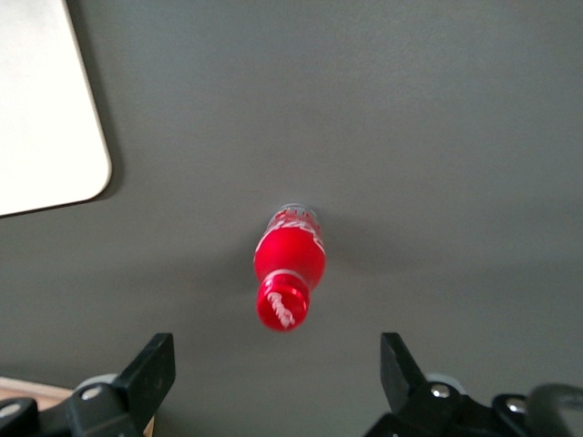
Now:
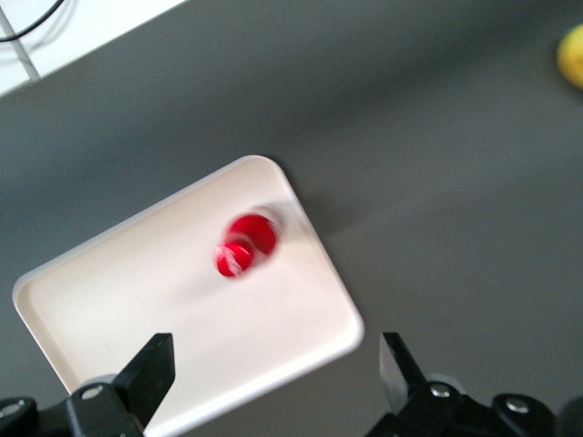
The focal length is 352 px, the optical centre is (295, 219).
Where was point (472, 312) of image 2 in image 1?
[266, 210]
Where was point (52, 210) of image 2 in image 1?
out of view
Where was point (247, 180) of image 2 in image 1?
out of view
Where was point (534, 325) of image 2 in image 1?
[341, 250]
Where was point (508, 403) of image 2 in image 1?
on the gripper
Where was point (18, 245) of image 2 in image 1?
out of view
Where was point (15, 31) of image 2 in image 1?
out of view
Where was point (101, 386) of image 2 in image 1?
on the gripper
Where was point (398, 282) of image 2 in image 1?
[179, 142]
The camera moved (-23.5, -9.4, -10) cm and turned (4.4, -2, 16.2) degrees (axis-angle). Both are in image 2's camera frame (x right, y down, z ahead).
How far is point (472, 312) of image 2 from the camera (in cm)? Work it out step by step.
Match in image 1: (266, 210)
Lens distortion: small
Corrected for the turn = (266, 210) rotated by (-4.4, 2, -16.2) degrees = (281, 243)
Parallax in x = 281 − 472 = -191 px
Pixels from centre = 281 − 295 = -14 px
Depth = (focal length × move right − pixels from centre × move ahead) / parallax = (352 × (-23.5) − (-14) × (-10)) / (-191) = (-8272 − 140) / (-191) = -8412 / (-191) = 44.0 cm
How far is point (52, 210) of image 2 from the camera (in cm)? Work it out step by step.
Match in image 1: out of view, so can't triangulate
Depth ≈ 42.2 cm
